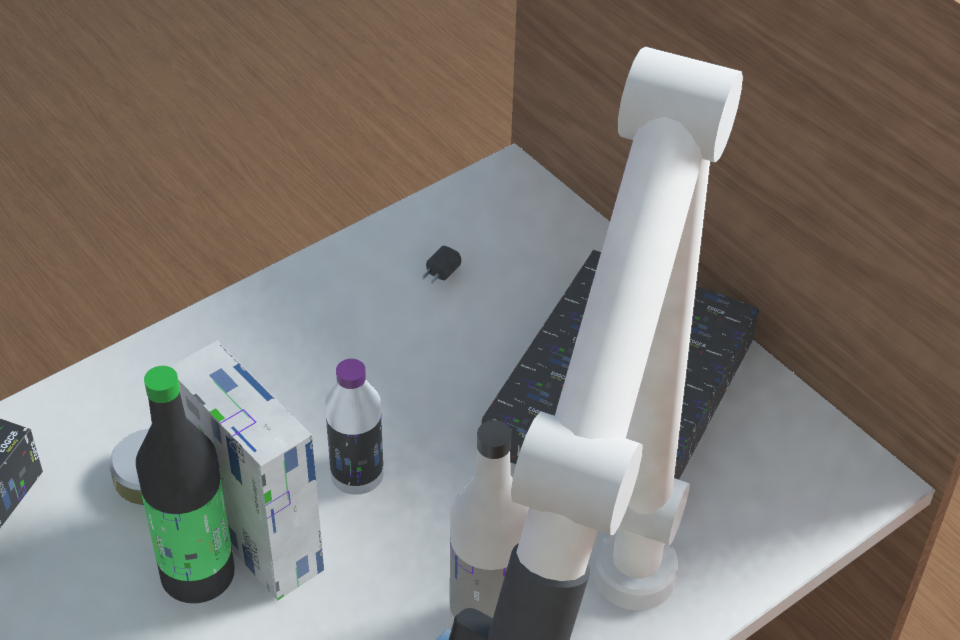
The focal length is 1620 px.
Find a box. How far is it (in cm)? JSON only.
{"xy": [257, 468], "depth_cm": 149.4}
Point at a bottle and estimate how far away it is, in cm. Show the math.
Pixel: (354, 430)
Opposite edges: (327, 428), (381, 425)
Apparent size = sqrt((381 - 327)**2 + (428 - 425)**2) = 54 px
Real size ~ 5.6 cm
Depth = focal length * real size / apparent size = 1620 * 5.6 / 54 = 168.0 cm
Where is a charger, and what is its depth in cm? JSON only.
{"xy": [442, 263], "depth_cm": 194.8}
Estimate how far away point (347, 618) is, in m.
1.63
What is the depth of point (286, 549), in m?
1.60
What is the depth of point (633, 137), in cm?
112.5
